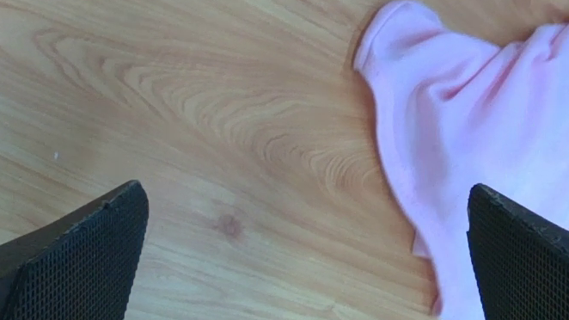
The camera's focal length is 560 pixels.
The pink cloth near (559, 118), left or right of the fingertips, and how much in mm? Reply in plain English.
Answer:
Best guess: 186 millimetres right.
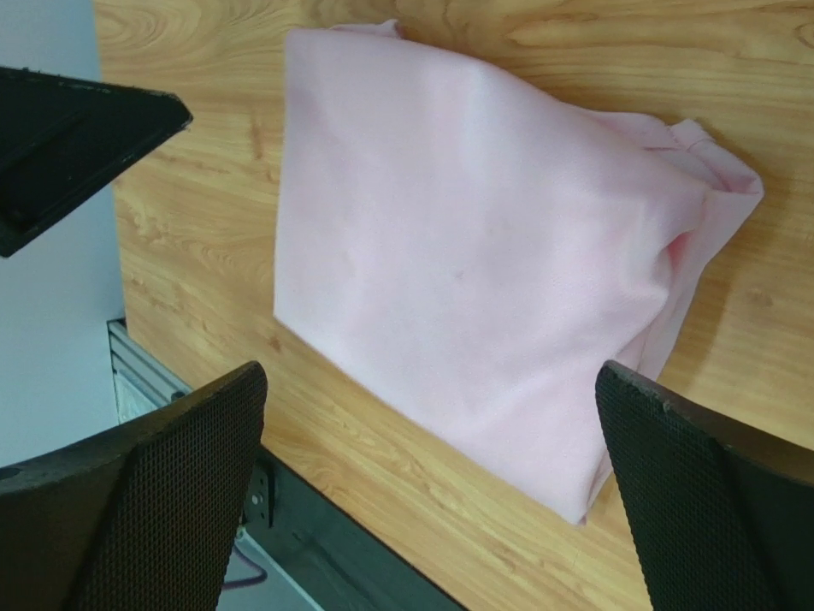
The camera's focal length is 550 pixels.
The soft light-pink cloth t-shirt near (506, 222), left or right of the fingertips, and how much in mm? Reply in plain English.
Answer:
Best guess: 30 millimetres right.
